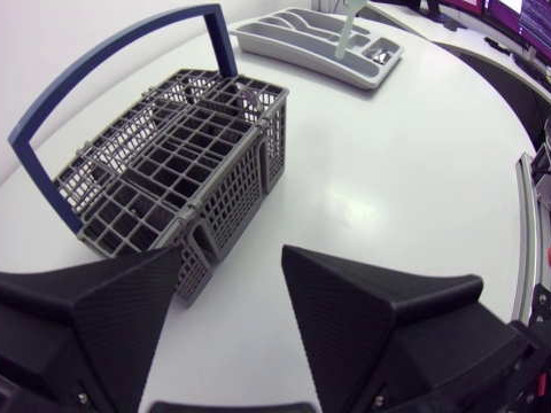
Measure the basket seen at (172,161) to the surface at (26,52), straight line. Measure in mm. roughly 485 mm
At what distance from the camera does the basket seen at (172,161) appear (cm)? I'd say 18.8 cm.
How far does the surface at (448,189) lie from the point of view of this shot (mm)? Looks like 319 mm.
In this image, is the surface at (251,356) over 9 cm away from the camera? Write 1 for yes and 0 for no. 1
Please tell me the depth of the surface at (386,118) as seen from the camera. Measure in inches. 15.7 in or so.
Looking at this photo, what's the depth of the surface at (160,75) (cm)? Roughly 50.0 cm.
